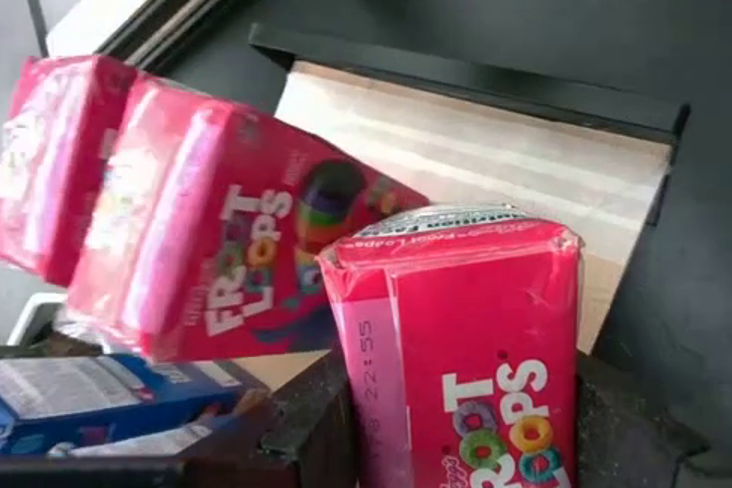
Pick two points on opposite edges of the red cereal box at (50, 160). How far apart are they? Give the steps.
Physical span ≈ 6.5 cm
Endpoints: (19, 265), (82, 58)
Span in pixels = √((82 - 19)² + (265 - 58)²) = 216 px
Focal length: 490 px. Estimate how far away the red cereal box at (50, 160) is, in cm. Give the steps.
Depth = focal length · physical span / span in pixels = 490 · 6.5 / 216 = 14.7 cm
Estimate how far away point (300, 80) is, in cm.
25.7
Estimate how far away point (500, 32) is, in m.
0.371
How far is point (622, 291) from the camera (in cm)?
31.9
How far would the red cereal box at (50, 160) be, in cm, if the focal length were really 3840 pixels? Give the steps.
Depth = focal length · physical span / span in pixels = 3840 · 6.5 / 216 = 115.6 cm
